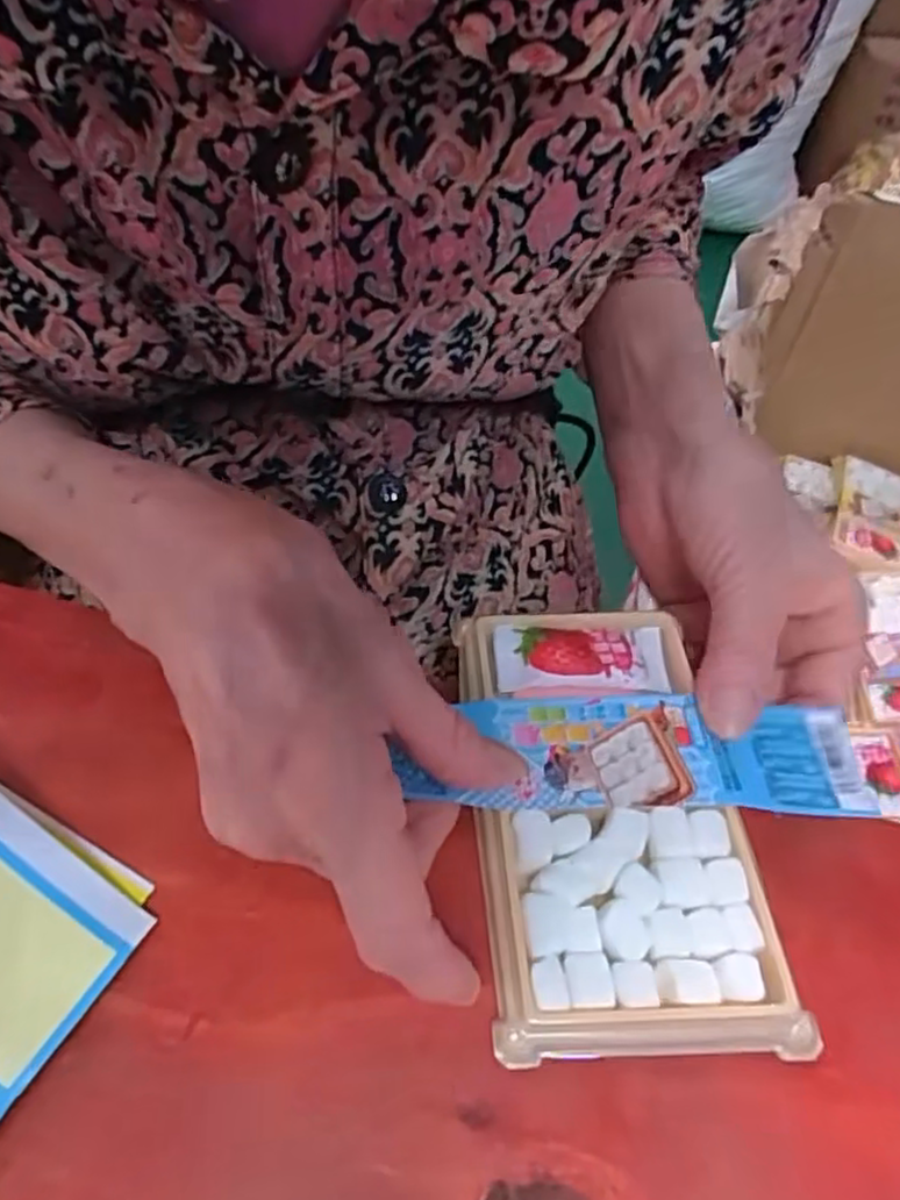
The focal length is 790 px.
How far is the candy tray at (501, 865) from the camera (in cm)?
23.4
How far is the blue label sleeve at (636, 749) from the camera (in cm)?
24.0
